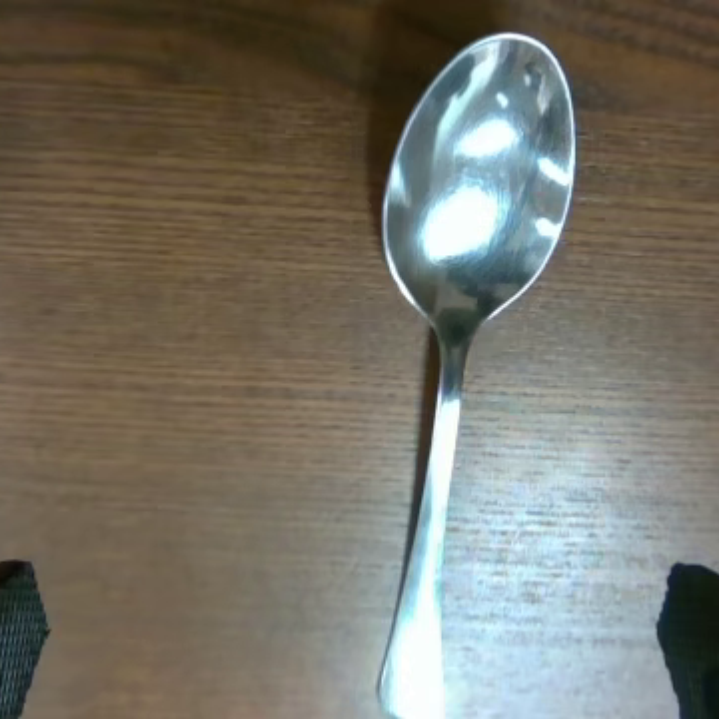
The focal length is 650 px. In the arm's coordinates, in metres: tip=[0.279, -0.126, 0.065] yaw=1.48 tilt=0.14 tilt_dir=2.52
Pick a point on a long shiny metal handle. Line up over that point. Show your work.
Long shiny metal handle: at (422, 650)
Spot straight below the gripper: (324, 402)
Offset right in the picture ~ 0.028 m
Offset up in the picture ~ -0.081 m
Picture right, in the arm's axes = (cos(yaw), sin(yaw)) = (cos(1.48), sin(1.48)) = (0.091, 0.996)
Picture up, in the arm's axes = (-sin(yaw), cos(yaw)) = (-0.996, 0.091)
Move = offset right * picture right + offset up * picture up = 0.028 * (0.091, 0.996) + (-0.081) * (-0.996, 0.091) = (0.083, 0.021) m
Target = tip + move = (0.279, -0.126) + (0.083, 0.021) = (0.362, -0.105) m
Distance to move = sqrt(0.083**2 + 0.021**2) = 0.086 m
Lined up already (within 0.02 m)? 0.086 >= 0.02, so no
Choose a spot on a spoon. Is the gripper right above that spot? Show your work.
Spoon: at (484, 156)
Spot straight below the gripper: (324, 402)
Offset right in the picture ~ 0.032 m
Offset up in the picture ~ 0.061 m
Picture right, in the arm's axes = (cos(yaw), sin(yaw)) = (cos(1.48), sin(1.48)) = (0.091, 0.996)
Picture up, in the arm's axes = (-sin(yaw), cos(yaw)) = (-0.996, 0.091)
Move = offset right * picture right + offset up * picture up = 0.032 * (0.091, 0.996) + 0.061 * (-0.996, 0.091) = (-0.058, 0.037) m
Target = tip + move = (0.279, -0.126) + (-0.058, 0.037) = (0.221, -0.089) m
Distance to move = sqrt((-0.058)**2 + 0.037**2) = 0.069 m
Lined up (within 0.02 m)? 0.069 >= 0.02, so no
